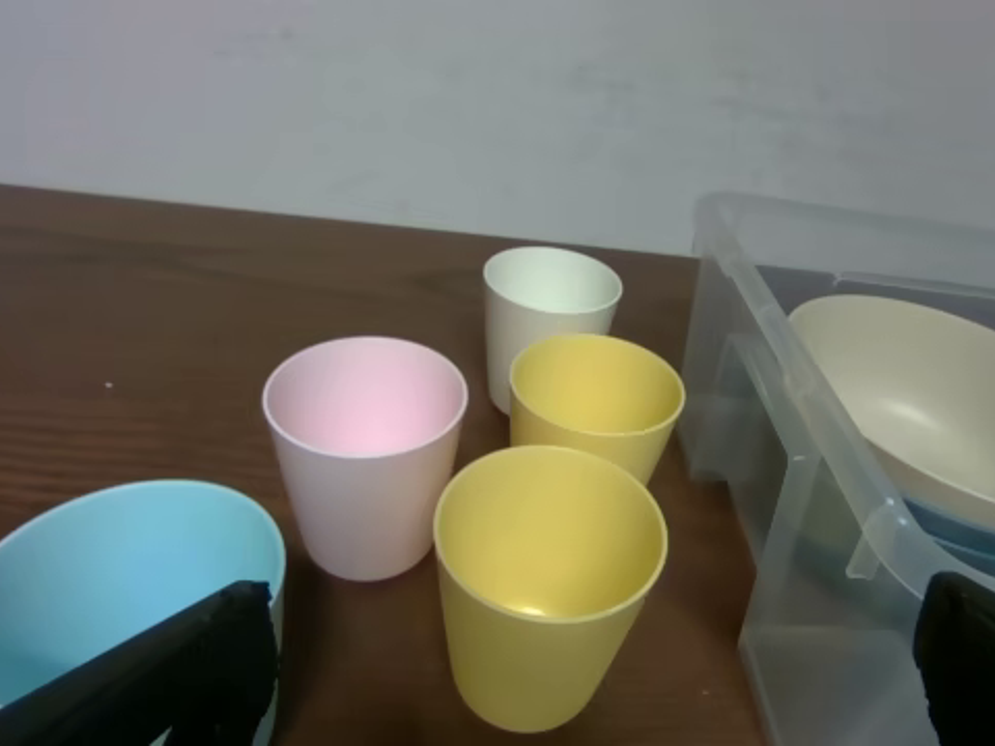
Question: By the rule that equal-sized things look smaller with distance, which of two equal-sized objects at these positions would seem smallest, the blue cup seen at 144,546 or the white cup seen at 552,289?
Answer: the white cup

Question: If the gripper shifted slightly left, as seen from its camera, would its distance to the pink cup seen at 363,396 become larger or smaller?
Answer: smaller

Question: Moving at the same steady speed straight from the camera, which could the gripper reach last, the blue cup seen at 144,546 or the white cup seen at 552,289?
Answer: the white cup

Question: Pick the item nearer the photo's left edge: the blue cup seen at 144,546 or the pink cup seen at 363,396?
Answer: the blue cup

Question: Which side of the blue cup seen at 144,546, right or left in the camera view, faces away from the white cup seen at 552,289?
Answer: left

